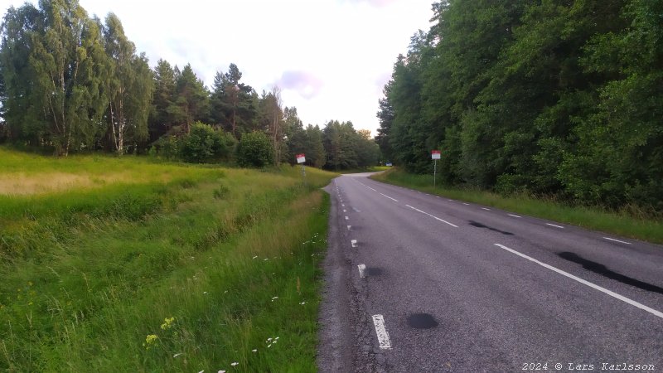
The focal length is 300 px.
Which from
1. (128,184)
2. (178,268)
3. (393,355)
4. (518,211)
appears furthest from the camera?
(128,184)

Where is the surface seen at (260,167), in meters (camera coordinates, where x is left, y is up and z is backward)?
(11.38, 2.99, -47.50)

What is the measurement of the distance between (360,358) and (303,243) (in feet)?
15.9

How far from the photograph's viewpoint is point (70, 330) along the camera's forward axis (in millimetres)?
4855

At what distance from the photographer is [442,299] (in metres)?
4.39

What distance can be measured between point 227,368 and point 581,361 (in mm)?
3464

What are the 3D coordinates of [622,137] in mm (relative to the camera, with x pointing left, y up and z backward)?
(-9615, 1628, -9766)

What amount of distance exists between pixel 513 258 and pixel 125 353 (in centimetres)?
696

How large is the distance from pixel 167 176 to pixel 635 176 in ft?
90.7

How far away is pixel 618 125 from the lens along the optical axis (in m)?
9.88

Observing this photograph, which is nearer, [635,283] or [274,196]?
[635,283]

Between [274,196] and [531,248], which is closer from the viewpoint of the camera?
[531,248]

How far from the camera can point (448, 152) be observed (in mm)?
26438

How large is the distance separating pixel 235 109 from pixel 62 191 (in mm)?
47950

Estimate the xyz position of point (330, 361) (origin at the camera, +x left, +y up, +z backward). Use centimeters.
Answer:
(1, -181, -305)

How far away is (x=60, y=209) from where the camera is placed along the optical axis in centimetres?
1071

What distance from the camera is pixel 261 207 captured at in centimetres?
1411

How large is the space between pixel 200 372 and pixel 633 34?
13.3 metres

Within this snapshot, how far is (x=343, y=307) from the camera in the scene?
14.3 ft

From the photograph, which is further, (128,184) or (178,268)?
(128,184)

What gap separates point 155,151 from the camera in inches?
1822

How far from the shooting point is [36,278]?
6.88 m

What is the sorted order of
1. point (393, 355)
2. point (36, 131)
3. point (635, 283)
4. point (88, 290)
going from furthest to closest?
point (36, 131) > point (88, 290) > point (635, 283) > point (393, 355)
